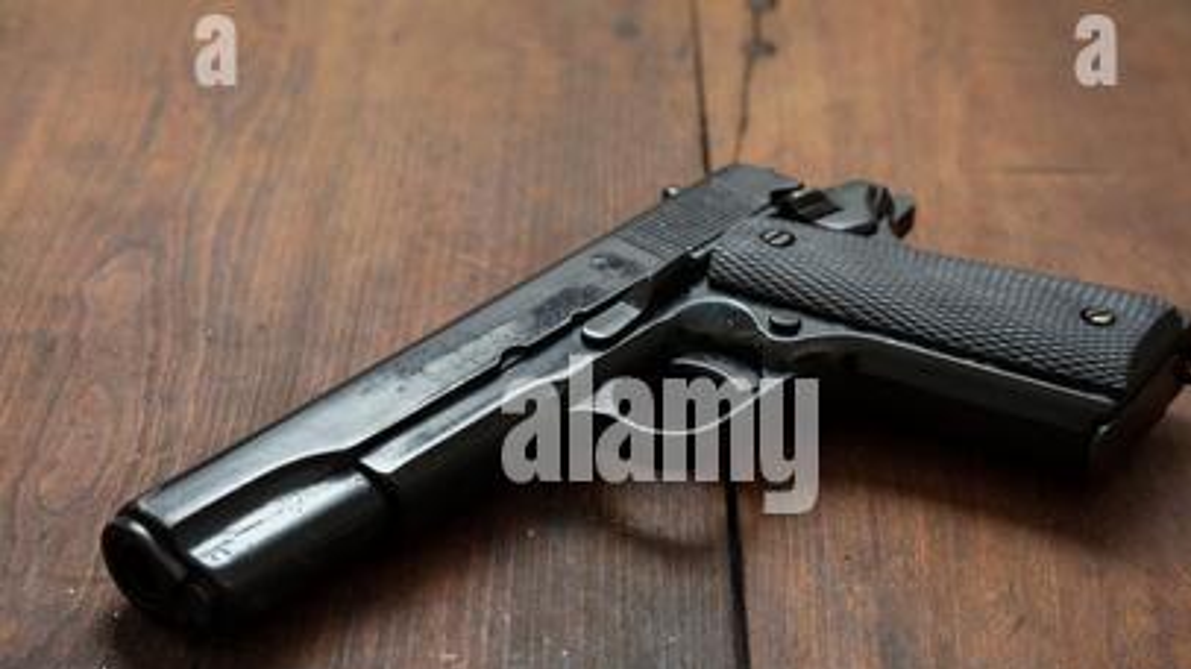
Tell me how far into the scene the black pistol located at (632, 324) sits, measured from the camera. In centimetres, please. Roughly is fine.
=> around 52 cm
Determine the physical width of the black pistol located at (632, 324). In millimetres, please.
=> around 29 mm
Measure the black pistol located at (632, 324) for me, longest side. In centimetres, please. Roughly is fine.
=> around 22 cm
